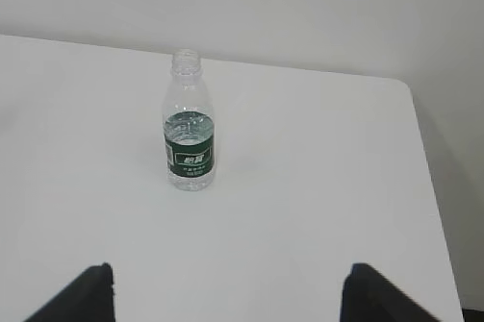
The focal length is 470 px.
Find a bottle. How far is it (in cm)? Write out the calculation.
Pixel: (188, 110)
Endpoints: (164, 121), (212, 119)
Apparent span = sqrt((212 - 164)^2 + (121 - 119)^2) = 48 px
Real span ≈ 5.3 cm
Depth = focal length * real span / apparent span = 470 * 5.3 / 48 = 51.9 cm
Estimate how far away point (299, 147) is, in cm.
65.3
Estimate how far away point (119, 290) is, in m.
0.484
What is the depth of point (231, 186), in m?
0.595
